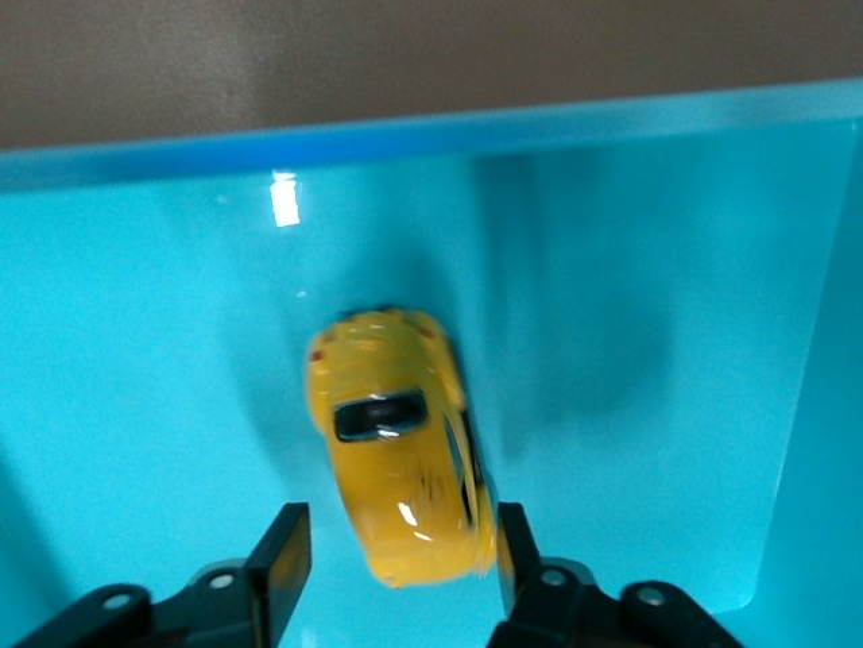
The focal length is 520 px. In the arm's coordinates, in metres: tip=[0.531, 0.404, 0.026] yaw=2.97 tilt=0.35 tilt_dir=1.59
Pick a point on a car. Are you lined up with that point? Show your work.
Car: pixel (398, 461)
Where the gripper would land: (402, 527)
Offset right in the picture ≈ 0.000 m
Offset up in the picture ≈ 0.026 m
Picture right, in the arm's axes = (cos(yaw), sin(yaw)) = (cos(2.97), sin(2.97)) = (-0.985, 0.171)
Picture up, in the arm's axes = (-sin(yaw), cos(yaw)) = (-0.171, -0.985)
Move = offset right · picture right + offset up · picture up = 0.000 · (-0.985, 0.171) + 0.026 · (-0.171, -0.985) = (-0.004, -0.026) m
Target = tip + move = (0.531, 0.404) + (-0.004, -0.026) = (0.527, 0.378) m
Distance to move = √((-0.004)² + (-0.026)²) = 0.026 m
Lined up (within 0.02 m)? 0.026 ≥ 0.02, so no
